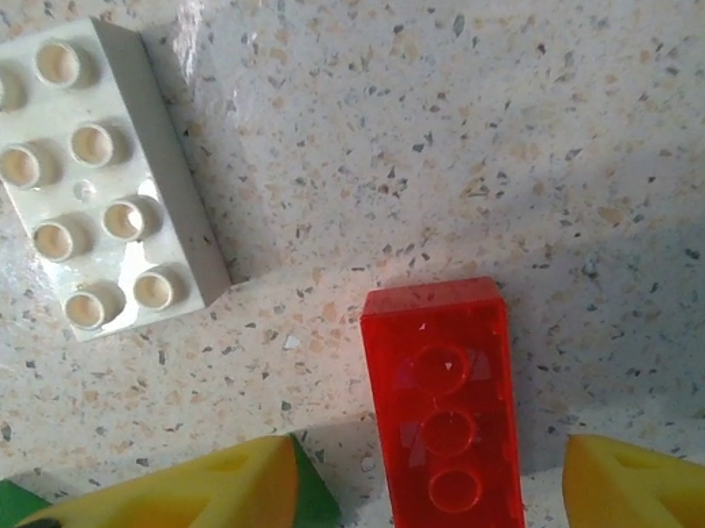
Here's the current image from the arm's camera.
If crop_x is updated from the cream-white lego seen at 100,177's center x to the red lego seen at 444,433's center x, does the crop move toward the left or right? right
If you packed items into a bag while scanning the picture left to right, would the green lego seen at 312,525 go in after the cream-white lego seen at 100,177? yes
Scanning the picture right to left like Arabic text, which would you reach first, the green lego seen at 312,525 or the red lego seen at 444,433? the red lego
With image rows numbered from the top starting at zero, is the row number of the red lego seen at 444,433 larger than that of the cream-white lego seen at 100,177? yes
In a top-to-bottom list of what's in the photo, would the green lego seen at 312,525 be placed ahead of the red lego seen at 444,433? no
